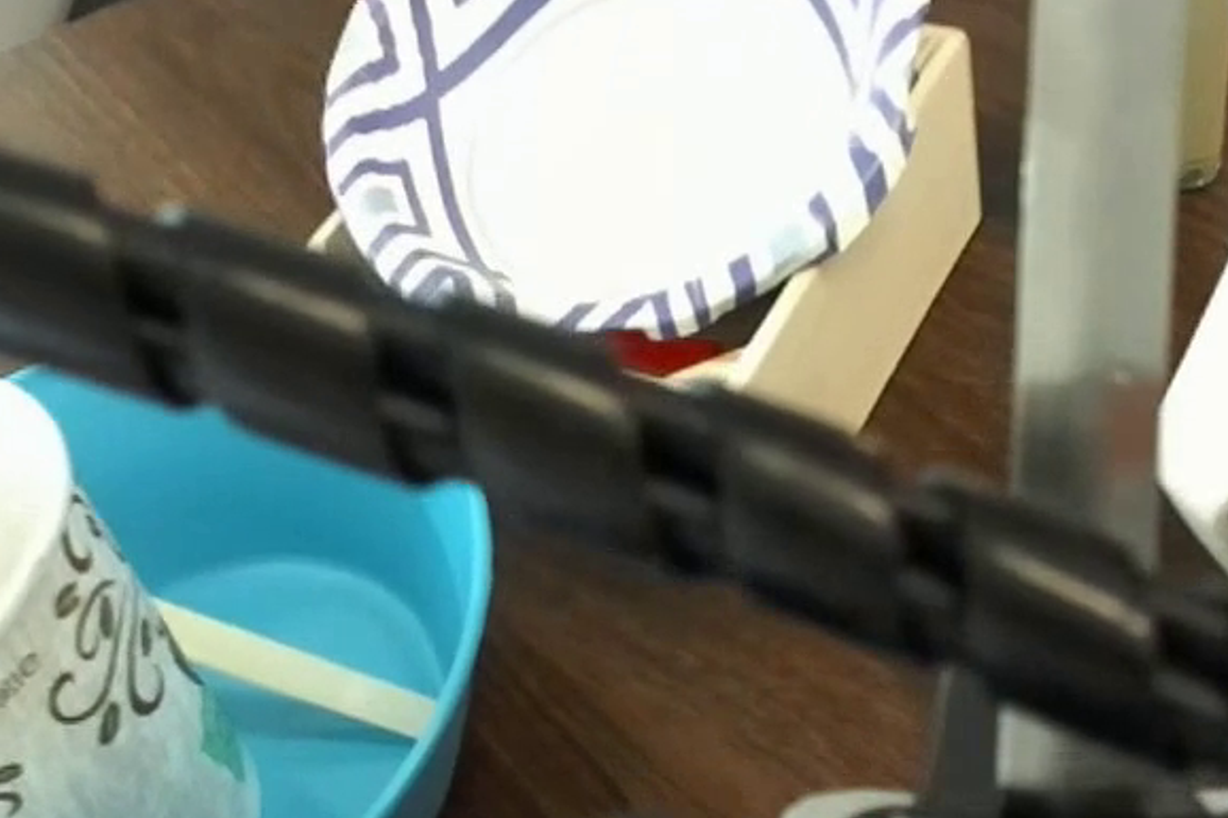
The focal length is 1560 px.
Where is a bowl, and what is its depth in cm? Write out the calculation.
Pixel: (617, 128)
Edges: (326, 88), (910, 88)
Size in pixels = 910 − 326 = 584 px
Actual size ≈ 14.8 cm
Distance = focal length × actual size / size in pixels = 1560 × 14.8 / 584 = 39.5 cm
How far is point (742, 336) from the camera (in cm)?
36.1
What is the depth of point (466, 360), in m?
0.08
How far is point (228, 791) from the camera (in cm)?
35.6
